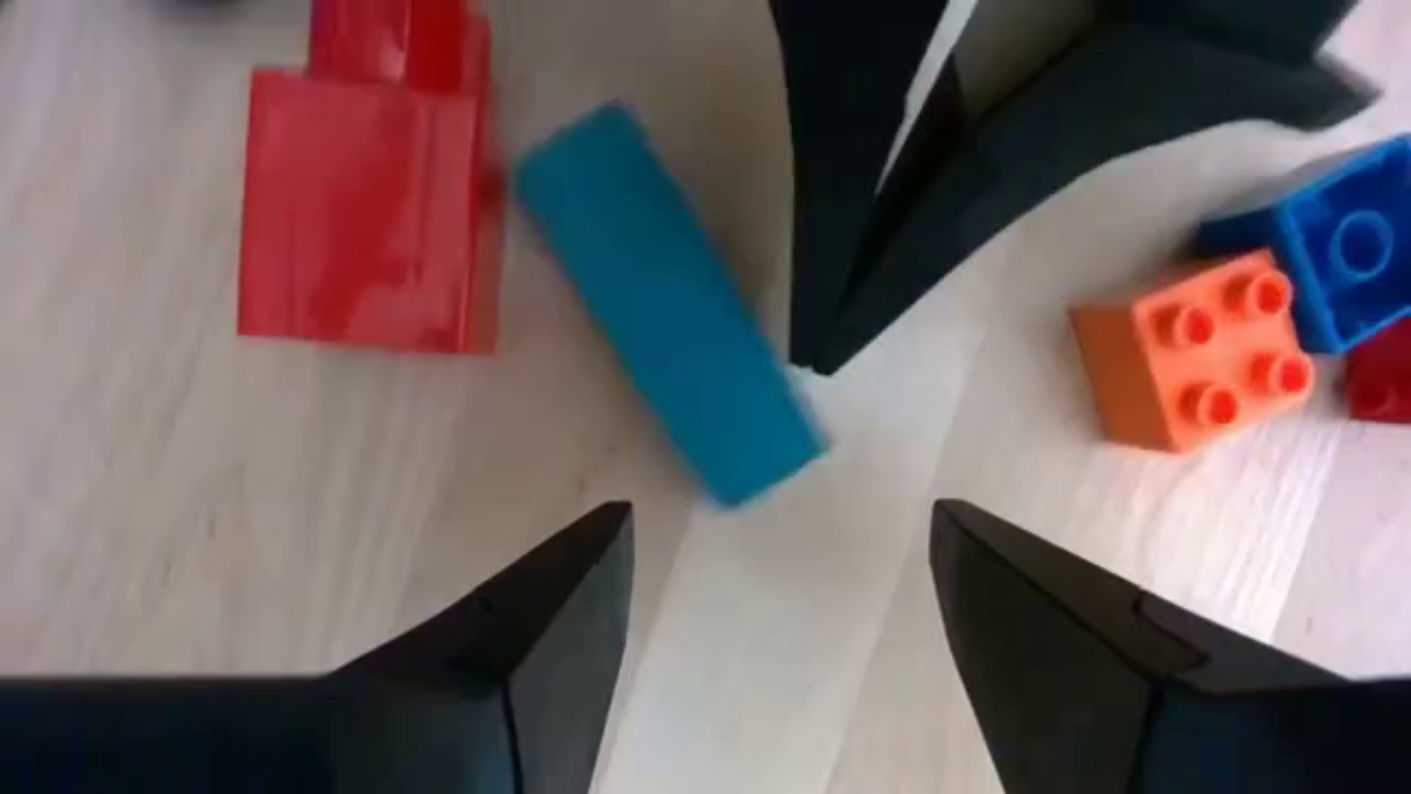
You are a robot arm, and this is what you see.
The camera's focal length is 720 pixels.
- Facing the camera, which way do I nudge the blue block at x=600, y=195 so it gets nearer the orange block at x=1198, y=365, my left or right?
= left
- From the camera's view, which side of the red block at x=375, y=177 should I push, right or left, to slide it toward the orange block at x=1198, y=365?
= left
- If you were aiming the camera, would you swing it left or right to put the red block at x=375, y=177 dead centre?
= left
